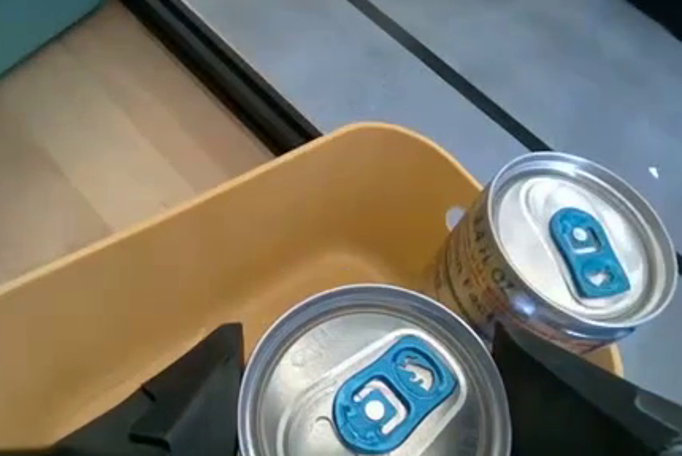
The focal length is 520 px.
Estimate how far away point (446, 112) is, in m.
1.620
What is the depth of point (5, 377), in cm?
17.0
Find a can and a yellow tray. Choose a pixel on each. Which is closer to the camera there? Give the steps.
Can: at (555, 267), depth ≈ 12.6 cm
Yellow tray: at (325, 221), depth ≈ 24.8 cm
Depths: 12.6 < 24.8
Closer to the camera: can
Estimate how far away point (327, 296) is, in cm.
10.7
